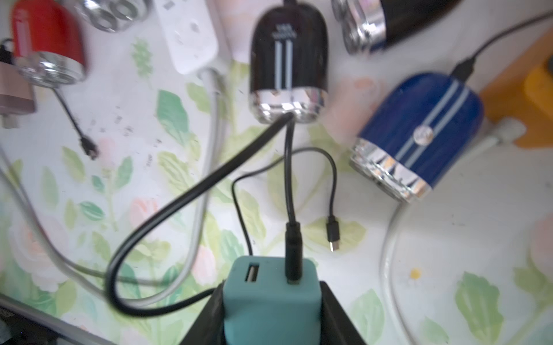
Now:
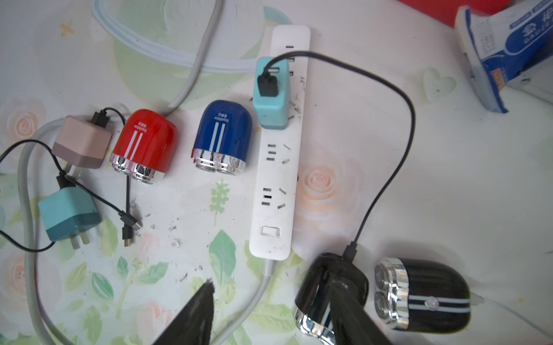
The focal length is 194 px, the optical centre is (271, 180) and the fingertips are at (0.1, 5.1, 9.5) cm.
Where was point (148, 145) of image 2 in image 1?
[39, 26]
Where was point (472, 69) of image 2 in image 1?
out of view
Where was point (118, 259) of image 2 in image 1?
[91, 179]
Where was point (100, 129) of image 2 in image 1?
[7, 65]
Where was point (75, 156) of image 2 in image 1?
out of view
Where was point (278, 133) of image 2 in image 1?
out of view
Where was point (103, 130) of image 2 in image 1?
[10, 65]
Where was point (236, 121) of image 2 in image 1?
out of view
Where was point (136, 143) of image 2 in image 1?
[28, 34]
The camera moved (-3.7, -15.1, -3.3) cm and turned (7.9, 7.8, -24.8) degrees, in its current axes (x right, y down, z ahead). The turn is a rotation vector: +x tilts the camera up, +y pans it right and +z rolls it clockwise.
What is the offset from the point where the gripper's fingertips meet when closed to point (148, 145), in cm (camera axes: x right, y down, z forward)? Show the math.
Match in image 1: (39, 26)
Lens distortion: small
With the camera's turn undone = (39, 26) rotated by (-7.9, -7.8, 24.8) degrees = (92, -40)
Disparity in y = -40 - 145 = -185 px
Pixels from centre = -40 - 180 = -220 px
Depth = (focal length * move down - pixels from centre * move ahead) / disparity = (194 * (-15.1) - (-220) * (-3.3)) / (-185) = (-2929.4 - 726) / (-185) = -3655.4 / (-185) = 19.8 cm
Right of the camera ≈ -12.6 cm
Down from the camera ≈ -3.3 cm
From the fingertips = (right, down, depth) - fingertips = (-12.6, -3.3, 19.8) - (0.1, 5.1, 9.5) = (-12.7, -8.4, 10.3) cm
Would closing now pinch that exact spot? no
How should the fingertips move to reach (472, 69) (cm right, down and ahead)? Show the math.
Match in image 1: out of view, so can't triangulate
Depth ≈ 18.3 cm
Right of the camera ≈ 19.0 cm
Down from the camera ≈ -9.8 cm
From the fingertips = (right, down, depth) - fingertips = (19.0, -9.8, 18.3) - (0.1, 5.1, 9.5) = (18.9, -14.9, 8.8) cm
Would closing now pinch that exact spot? no
